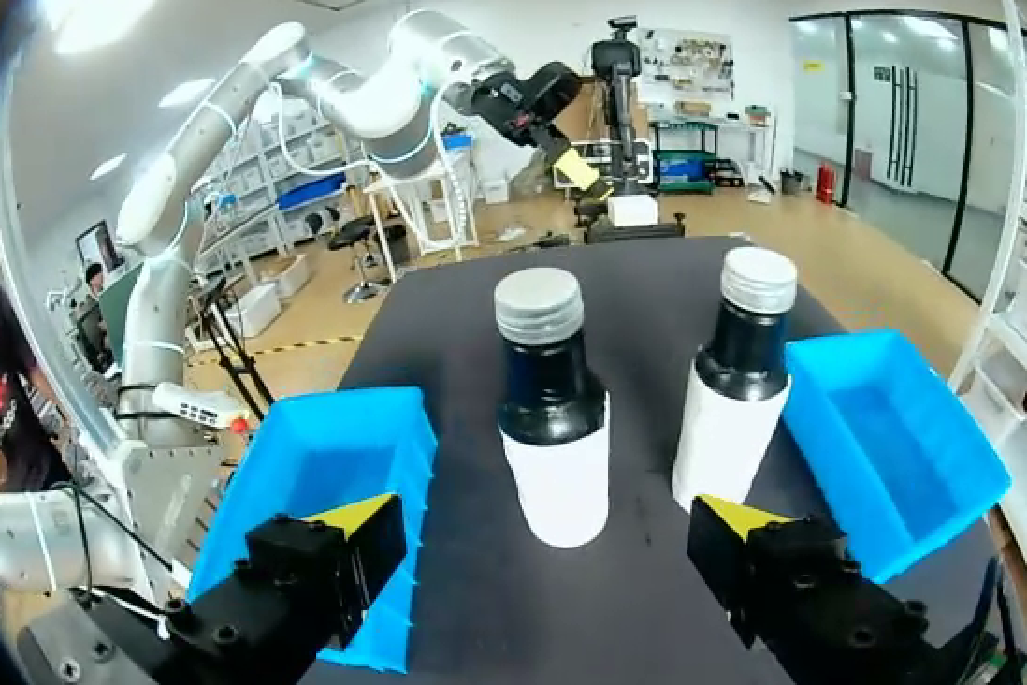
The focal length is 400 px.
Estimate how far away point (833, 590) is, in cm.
5.2
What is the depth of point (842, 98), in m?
2.607
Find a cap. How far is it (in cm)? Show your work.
Pixel: (537, 300)
Edge pixels: (496, 306), (582, 306)
Apparent span = 582 - 496 = 86 px
Actual span ~ 3.7 cm
Depth = focal length * actual span / apparent span = 400 * 3.7 / 86 = 17.2 cm
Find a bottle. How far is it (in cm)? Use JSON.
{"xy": [737, 392], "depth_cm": 20.3}
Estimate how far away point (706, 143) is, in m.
3.592
